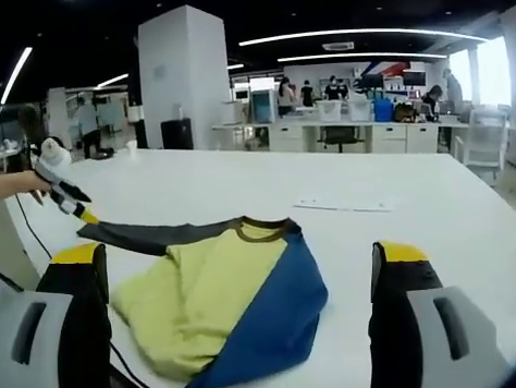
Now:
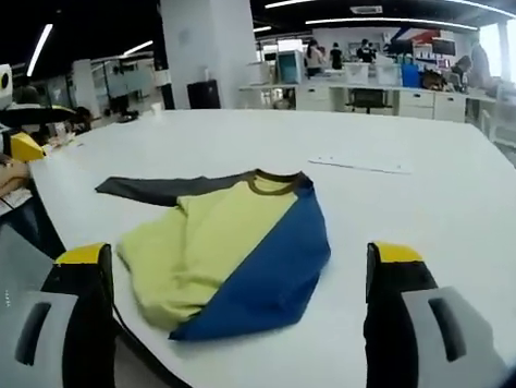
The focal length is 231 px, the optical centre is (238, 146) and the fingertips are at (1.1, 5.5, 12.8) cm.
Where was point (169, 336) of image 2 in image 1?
[185, 387]
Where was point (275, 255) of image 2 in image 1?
[276, 302]
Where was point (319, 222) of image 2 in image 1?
[312, 266]
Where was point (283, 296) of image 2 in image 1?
[291, 339]
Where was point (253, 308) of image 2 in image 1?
[262, 353]
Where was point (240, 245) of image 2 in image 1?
[239, 294]
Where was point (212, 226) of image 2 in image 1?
[208, 276]
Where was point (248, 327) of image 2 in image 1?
[261, 371]
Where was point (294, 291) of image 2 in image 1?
[299, 333]
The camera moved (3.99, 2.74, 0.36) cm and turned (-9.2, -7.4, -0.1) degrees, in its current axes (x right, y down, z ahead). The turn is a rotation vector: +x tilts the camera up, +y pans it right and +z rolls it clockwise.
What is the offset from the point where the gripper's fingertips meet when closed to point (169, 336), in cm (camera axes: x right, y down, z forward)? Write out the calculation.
In image 1: (185, 387)
Lens distortion: large, but it has little effect on this depth
Corrected for the turn = (185, 387) rotated by (9.2, 7.4, 0.1) degrees = (220, 317)
Parallax in x = 220 - 169 = 51 px
Pixels from centre = 220 - 238 = -18 px
Depth = (focal length × move right - pixels from centre × move ahead) / parallax = (231 × 3.99 - (-18) × 0.36) / 51 = (921.69 - (-6.48)) / 51 = 928.17 / 51 = 18.2 cm
Right of the camera ≈ -7.6 cm
Down from the camera ≈ 21.0 cm
Offset = (right, down, depth) - fingertips = (-7.6, 21.0, 18.2) - (1.1, 5.5, 12.8) = (-8.7, 15.5, 5.4) cm
Between the fingers? no
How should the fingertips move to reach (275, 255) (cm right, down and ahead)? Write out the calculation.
In image 1: (276, 302)
Lens distortion: too large to triangulate
Depth by eye ≈ 29.4 cm
Right of the camera ≈ 5.3 cm
Down from the camera ≈ 15.1 cm
Offset = (right, down, depth) - fingertips = (5.3, 15.1, 29.4) - (1.1, 5.5, 12.8) = (4.2, 9.6, 16.6) cm
Between the fingers? no
